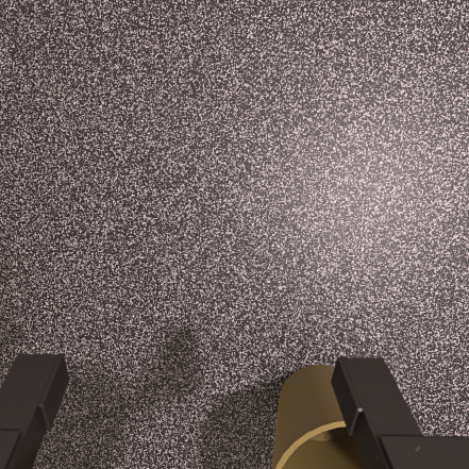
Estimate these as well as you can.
How far do the arm's fingertips sit from the cup (inches)? Just the number.
Answer: 8.4
Where does the spot at pixel (244, 121) lie vertically with respect to the gripper's line of approach, according to the wrist camera (inches)? Just the number. Positive means down.
Answer: -1.2
how far left or right do the fingers have to go to be in line with the spot at pixel (340, 223)
Use inches. Just the number. Use signs: + is right.
Answer: 4.1
Determine the lateral and vertical displacement of the end effector required to align it with the spot at pixel (119, 146) in the gripper frame. Use inches. Just the number. Positive means right and down.
Answer: -2.6, -0.4
How far must you still advance to be level with the spot at pixel (340, 223) (inches)? Just the number.
Answer: 6.9
How far must you still advance to be level with the spot at pixel (244, 121) (inches)? Just the number.
Answer: 8.6
left or right for the spot at pixel (244, 121)
Answer: right
Quick check: fingertips to the spot at pixel (119, 146), along the approach axis, how far (inches)? Just the number.
Answer: 8.7
